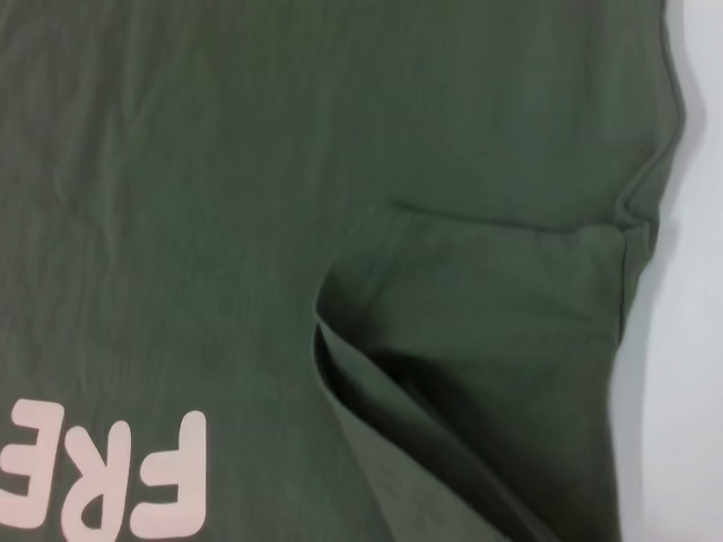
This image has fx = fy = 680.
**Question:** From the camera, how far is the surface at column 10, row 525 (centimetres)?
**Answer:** Depth: 29.6 cm.

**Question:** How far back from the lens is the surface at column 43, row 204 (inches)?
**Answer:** I'd estimate 13.6 in.

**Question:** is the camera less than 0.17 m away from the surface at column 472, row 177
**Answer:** no

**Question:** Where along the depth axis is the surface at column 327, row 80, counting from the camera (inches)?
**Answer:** The camera is 11.7 in from the surface at column 327, row 80.

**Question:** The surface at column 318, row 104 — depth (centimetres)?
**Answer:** It's roughly 29.6 cm from the lens.

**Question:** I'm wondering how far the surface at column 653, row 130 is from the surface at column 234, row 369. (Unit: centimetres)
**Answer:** 17.8 cm or so.

